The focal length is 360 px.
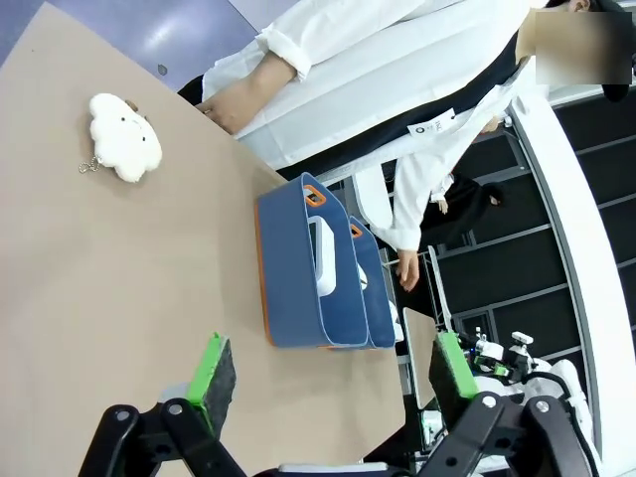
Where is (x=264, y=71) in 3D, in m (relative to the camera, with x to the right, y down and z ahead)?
(-0.090, -0.295, 0.564)

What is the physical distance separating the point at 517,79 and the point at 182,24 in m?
2.075

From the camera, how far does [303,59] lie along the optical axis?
1.827 feet

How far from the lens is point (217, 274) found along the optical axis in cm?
45.2

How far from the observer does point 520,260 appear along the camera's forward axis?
443.2cm

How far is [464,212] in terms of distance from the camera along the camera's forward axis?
2898 millimetres

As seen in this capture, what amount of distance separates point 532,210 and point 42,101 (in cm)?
533.6

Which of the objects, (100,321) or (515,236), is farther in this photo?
(515,236)

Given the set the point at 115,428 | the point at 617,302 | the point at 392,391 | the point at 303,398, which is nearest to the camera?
the point at 115,428

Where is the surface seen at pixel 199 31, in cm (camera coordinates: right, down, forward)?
(-80.0, -143.6, 205.4)

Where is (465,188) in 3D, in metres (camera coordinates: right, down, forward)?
(1.292, -0.486, 2.951)

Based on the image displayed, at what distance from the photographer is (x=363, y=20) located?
0.521m

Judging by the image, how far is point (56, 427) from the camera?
7.92 inches

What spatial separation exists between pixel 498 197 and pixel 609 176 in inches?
105.49

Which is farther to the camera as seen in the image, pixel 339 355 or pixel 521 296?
pixel 521 296

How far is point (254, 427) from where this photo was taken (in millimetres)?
423

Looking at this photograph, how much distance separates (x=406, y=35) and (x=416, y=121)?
18.3 centimetres

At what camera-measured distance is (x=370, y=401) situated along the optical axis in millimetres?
813

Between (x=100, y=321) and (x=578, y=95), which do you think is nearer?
(x=100, y=321)

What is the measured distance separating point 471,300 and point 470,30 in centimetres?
470.3

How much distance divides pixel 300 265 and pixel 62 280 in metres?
0.321

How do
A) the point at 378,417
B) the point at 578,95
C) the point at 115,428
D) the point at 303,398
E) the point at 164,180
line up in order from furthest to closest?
the point at 578,95, the point at 378,417, the point at 303,398, the point at 164,180, the point at 115,428

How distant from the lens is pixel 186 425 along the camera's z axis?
3.34 inches
